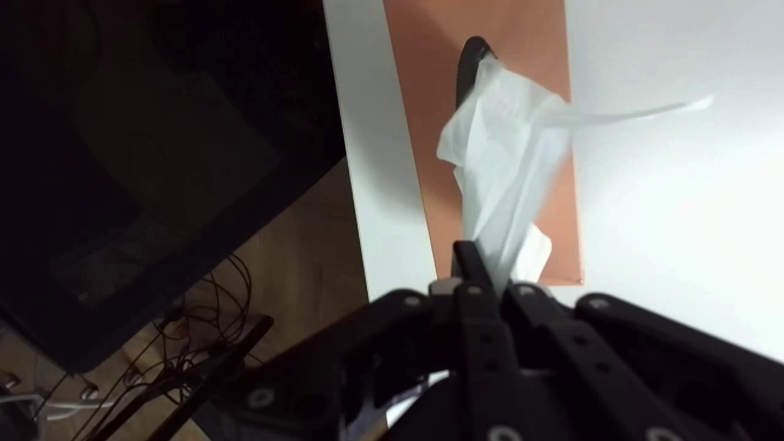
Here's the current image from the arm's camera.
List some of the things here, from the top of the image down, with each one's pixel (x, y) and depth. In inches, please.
orange box: [428, 37]; 12.0 in
black monitor: [144, 143]; 19.9 in

